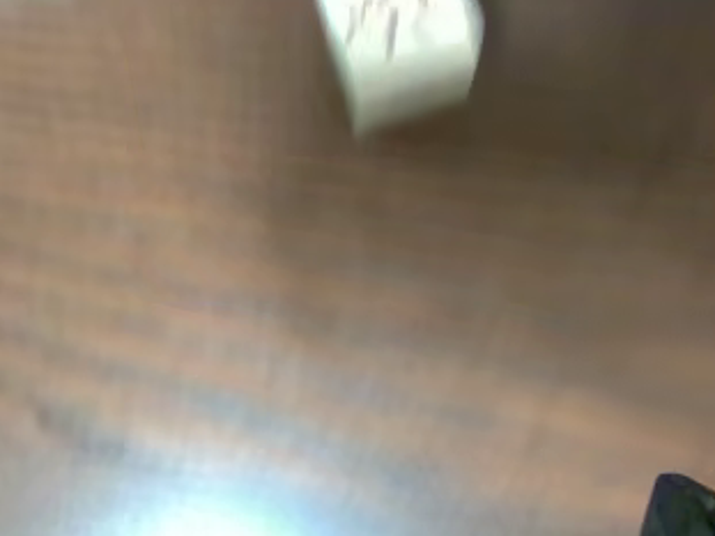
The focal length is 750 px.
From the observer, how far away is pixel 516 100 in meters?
0.197

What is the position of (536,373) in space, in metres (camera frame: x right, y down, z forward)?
(0.044, 0.026, 0.193)

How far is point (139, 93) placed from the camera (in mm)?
201

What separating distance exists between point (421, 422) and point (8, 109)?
143mm

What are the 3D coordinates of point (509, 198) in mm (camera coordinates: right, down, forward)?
(38, -18, 196)

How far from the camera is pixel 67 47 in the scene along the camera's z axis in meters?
0.202

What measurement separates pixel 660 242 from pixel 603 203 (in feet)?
0.054

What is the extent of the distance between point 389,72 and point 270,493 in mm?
110

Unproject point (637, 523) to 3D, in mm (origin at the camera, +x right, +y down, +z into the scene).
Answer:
(67, 62, 190)

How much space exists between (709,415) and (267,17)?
150 millimetres

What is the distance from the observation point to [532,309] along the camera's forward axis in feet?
0.636

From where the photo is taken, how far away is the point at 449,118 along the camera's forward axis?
7.77 inches

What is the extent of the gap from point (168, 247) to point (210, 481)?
64 millimetres

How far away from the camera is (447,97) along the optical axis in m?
0.197

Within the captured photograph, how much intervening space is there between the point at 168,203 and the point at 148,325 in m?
0.034

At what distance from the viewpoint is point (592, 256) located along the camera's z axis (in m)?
0.194

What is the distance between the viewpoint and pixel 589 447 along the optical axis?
0.628 ft

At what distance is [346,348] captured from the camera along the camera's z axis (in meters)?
0.195
